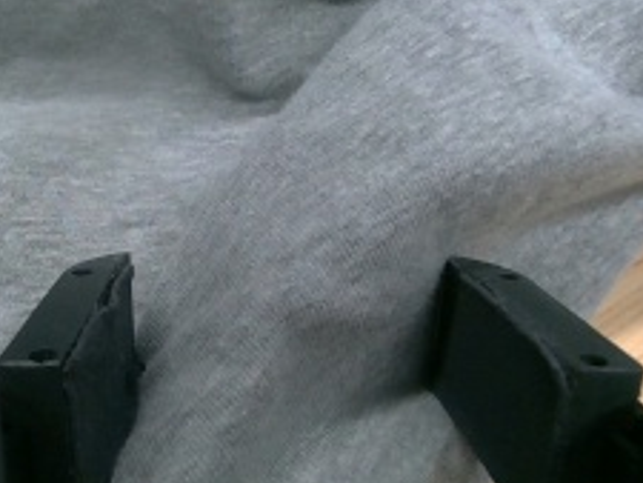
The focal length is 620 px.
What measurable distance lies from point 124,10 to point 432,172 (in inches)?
2.94

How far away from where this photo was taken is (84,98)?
12.3 cm

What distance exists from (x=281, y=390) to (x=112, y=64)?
0.081m

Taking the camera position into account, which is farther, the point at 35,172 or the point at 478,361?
the point at 35,172

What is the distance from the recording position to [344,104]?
9.9 cm

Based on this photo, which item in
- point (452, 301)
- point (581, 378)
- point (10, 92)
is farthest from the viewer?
point (10, 92)

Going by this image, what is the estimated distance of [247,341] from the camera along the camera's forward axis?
0.085 m

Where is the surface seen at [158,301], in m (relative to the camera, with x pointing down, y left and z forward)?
(0.009, 0.026, 0.095)

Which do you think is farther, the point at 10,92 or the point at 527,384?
the point at 10,92

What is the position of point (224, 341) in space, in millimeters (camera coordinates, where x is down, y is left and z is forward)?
(14, 14, 86)

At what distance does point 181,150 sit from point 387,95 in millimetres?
42

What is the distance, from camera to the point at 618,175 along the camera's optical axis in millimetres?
106

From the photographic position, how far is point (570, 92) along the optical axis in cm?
10.4

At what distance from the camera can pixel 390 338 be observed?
3.63 inches

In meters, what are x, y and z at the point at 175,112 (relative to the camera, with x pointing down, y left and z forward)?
(-0.026, 0.030, 0.126)

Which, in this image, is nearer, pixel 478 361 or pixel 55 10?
pixel 478 361

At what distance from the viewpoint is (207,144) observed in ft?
0.394

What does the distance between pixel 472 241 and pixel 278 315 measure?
0.109ft

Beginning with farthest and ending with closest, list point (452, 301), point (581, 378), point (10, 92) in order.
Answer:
point (10, 92) → point (452, 301) → point (581, 378)

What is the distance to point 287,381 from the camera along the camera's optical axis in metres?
0.085

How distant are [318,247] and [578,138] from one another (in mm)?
43

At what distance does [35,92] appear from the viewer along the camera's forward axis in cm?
12.1

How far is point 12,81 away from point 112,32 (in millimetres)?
23
